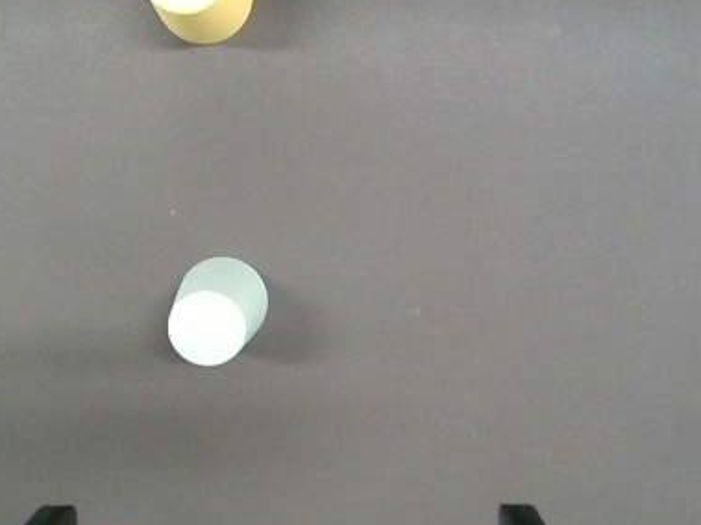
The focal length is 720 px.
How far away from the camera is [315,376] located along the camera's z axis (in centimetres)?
60.9

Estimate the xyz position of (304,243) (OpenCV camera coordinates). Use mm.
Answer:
(-39, -16, 588)

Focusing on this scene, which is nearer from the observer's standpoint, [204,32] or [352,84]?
[204,32]

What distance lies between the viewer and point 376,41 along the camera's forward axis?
1.839 ft

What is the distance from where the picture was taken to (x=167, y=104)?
56.4 centimetres

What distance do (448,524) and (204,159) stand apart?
38.3 cm

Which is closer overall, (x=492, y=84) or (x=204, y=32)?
(x=204, y=32)

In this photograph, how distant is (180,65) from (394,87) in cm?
16.9

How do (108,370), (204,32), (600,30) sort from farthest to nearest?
(108,370)
(600,30)
(204,32)

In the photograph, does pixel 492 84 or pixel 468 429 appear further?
pixel 468 429

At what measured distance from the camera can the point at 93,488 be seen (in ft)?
2.04

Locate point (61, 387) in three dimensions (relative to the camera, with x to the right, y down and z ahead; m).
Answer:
(-0.249, 0.108, 0.604)

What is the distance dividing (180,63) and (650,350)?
45.4 cm

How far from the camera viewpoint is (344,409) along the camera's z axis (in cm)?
61.6

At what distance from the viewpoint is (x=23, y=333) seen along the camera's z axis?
1.949 feet

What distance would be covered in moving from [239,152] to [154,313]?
0.501 ft

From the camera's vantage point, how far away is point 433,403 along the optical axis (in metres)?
0.62

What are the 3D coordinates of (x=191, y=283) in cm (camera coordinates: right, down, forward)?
(-12.3, 1.6, 54.6)

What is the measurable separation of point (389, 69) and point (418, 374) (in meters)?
0.25

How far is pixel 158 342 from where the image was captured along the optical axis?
600 millimetres

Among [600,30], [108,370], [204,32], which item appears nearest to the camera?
[204,32]

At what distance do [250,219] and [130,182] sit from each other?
4.00 inches

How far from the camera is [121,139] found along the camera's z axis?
568 mm
